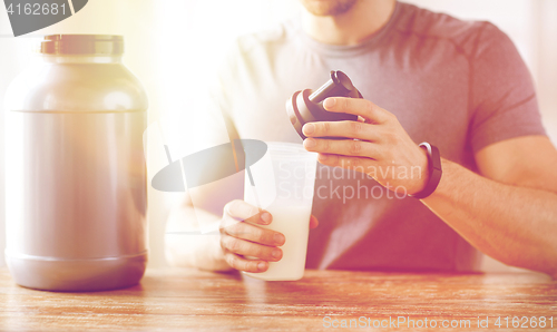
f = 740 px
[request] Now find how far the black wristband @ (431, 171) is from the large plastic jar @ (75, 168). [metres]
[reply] 0.412m.
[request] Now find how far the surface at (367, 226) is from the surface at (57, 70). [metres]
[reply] 0.612m.
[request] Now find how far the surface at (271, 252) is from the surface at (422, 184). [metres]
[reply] 0.213m.
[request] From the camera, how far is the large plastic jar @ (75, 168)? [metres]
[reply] 0.768m.
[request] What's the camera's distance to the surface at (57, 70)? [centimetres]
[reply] 76.4cm.
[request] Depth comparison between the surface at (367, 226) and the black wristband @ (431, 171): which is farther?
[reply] The surface at (367, 226).
